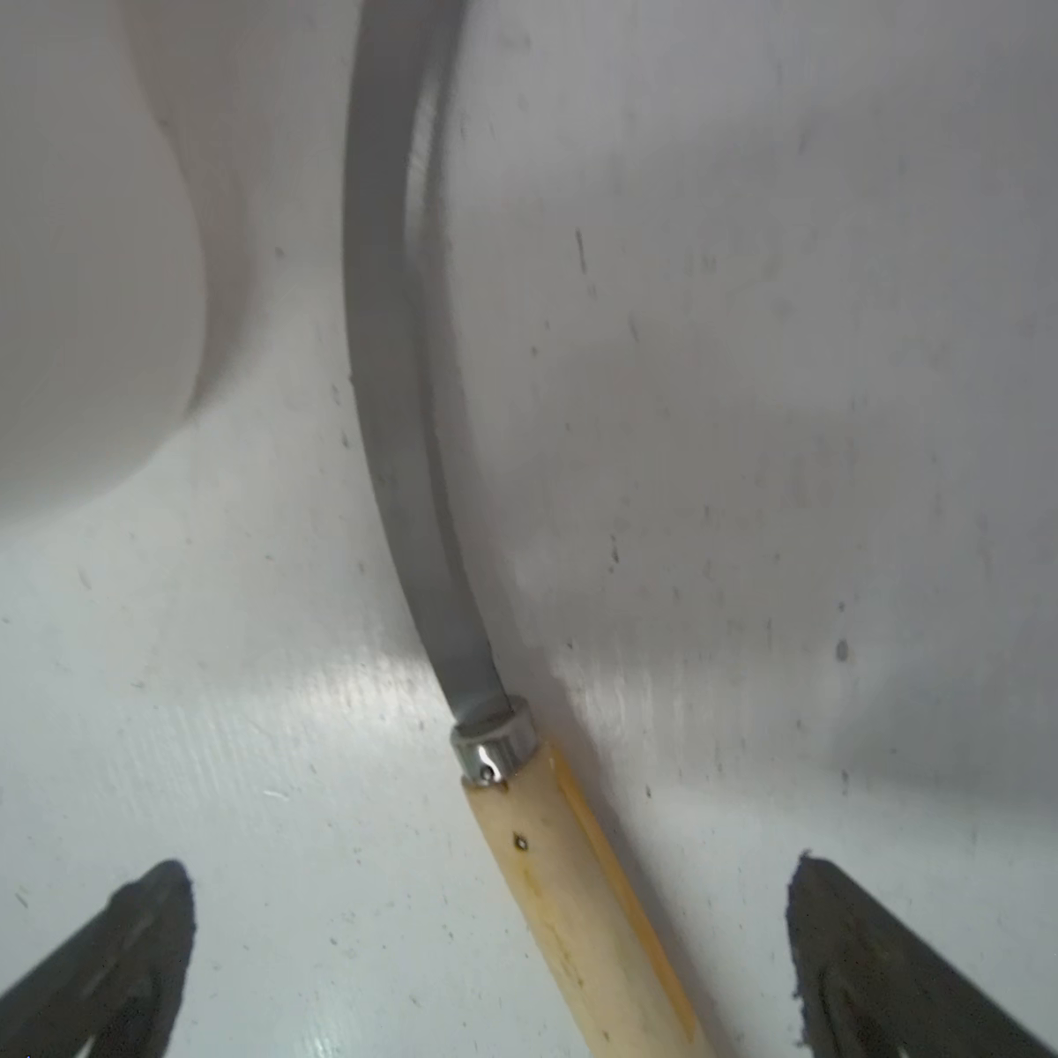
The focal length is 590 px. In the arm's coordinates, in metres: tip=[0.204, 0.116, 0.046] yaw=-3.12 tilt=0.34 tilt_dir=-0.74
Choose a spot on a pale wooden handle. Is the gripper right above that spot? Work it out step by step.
Pale wooden handle: at (595, 938)
Where the gripper would land: (478, 821)
Gap right in the image ≈ 0.023 m
Gap up in the image ≈ -0.019 m
Image right, in the arm's axes = (cos(yaw), sin(yaw)) = (cos(-3.12), sin(-3.12)) = (-1.000, -0.022)
Image up, in the arm's axes = (-sin(yaw), cos(yaw)) = (0.022, -1.000)
Move = gap right * image right + gap up * image up = 0.023 * (-1.000, -0.022) + (-0.019) * (0.022, -1.000) = (-0.023, 0.018) m
Target = tip + move = (0.204, 0.116) + (-0.023, 0.018) = (0.181, 0.134) m
Length of the move = sqrt((-0.023)^2 + 0.018^2) = 0.029 m
Lined up (within 0.02 m)? 0.029 >= 0.02, so no
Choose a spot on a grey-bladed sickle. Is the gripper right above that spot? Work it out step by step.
Grey-bladed sickle: at (407, 479)
Where the gripper would land: (478, 821)
Gap right in the image ≈ -0.017 m
Gap up in the image ≈ 0.056 m
Image right, in the arm's axes = (cos(yaw), sin(yaw)) = (cos(-3.12), sin(-3.12)) = (-1.000, -0.022)
Image up, in the arm's axes = (-sin(yaw), cos(yaw)) = (0.022, -1.000)
Move = gap right * image right + gap up * image up = -0.017 * (-1.000, -0.022) + 0.056 * (0.022, -1.000) = (0.018, -0.056) m
Target = tip + move = (0.204, 0.116) + (0.018, -0.056) = (0.222, 0.060) m
Length of the move = sqrt(0.018^2 + (-0.056)^2) = 0.059 m
Lined up (within 0.02 m)? 0.059 >= 0.02, so no
